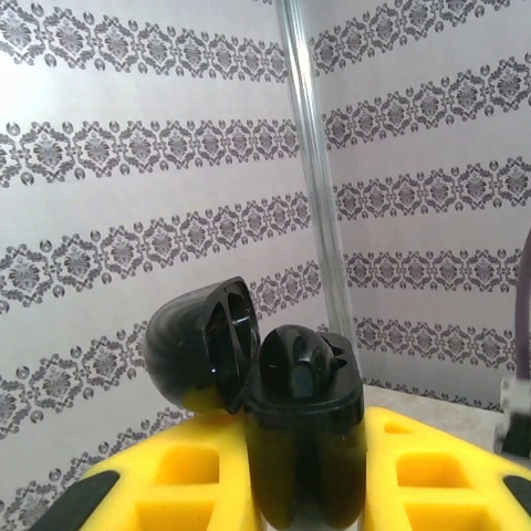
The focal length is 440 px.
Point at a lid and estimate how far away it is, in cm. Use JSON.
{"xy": [200, 347], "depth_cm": 6.7}
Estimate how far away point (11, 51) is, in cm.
48.5
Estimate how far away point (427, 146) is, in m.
0.697
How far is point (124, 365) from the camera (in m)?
0.580
